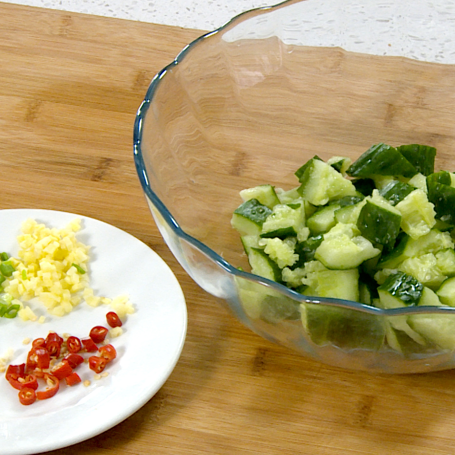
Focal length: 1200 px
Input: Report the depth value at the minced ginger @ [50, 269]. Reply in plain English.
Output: Around 65.6 centimetres.
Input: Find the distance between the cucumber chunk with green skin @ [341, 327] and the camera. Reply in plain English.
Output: Estimated at 56.1 centimetres.
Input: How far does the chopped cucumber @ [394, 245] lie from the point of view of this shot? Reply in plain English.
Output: I'd say 61.2 centimetres.
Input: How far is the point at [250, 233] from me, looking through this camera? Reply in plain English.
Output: I'd estimate 64.5 centimetres.
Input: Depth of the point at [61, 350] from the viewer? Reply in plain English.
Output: 63.3 centimetres.
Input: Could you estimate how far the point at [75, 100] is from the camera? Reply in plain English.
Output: 78.8 centimetres.
